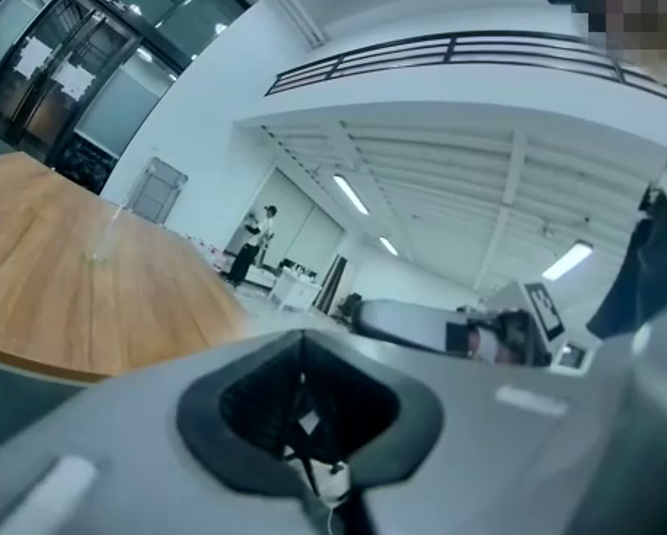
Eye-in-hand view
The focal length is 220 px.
distance from the spot at pixel (171,45) to the spot at pixel (277,89) (feet)	5.9
straight-line distance the spot at pixel (291,72) to the spot at pixel (254,293) (feet)	13.0
camera depth of the spot at pixel (334,305) (feet)	19.6
